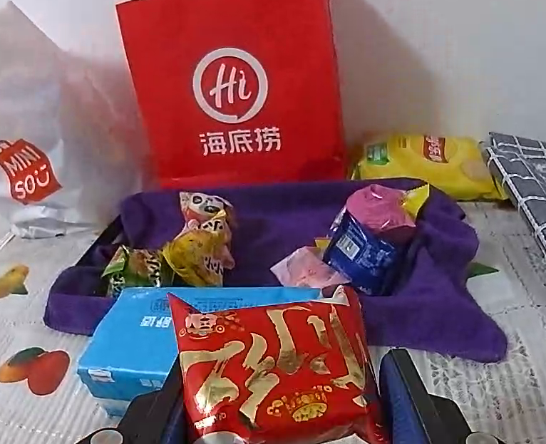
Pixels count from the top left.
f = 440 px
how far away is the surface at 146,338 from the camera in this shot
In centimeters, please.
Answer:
27.1 cm.
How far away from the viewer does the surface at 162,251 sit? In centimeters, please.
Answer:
37.0 cm.
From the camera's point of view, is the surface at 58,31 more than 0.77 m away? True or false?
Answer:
False.
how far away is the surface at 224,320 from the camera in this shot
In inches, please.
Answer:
4.1 in.
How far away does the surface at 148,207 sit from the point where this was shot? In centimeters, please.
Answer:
52.7 cm.
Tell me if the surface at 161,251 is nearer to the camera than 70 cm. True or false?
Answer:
True.
